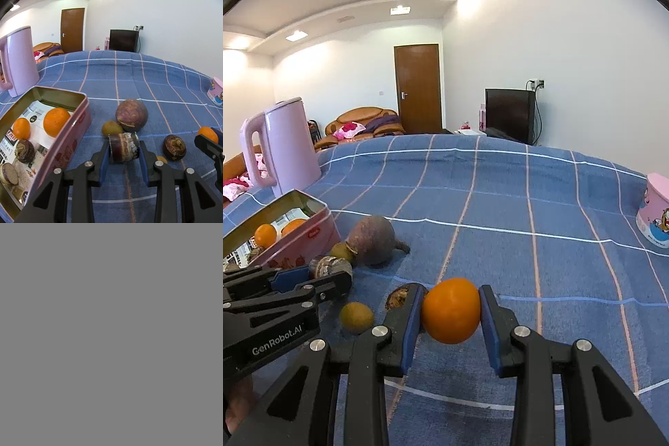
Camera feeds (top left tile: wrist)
depth to the cane chunk at pixel (123, 147) = 10 centimetres
the cane chunk at pixel (123, 147) est. width = 3 centimetres
the blue cloth at pixel (144, 77) distance from lens = 31 centimetres
distance camera to the tin at pixel (85, 110) = 14 centimetres
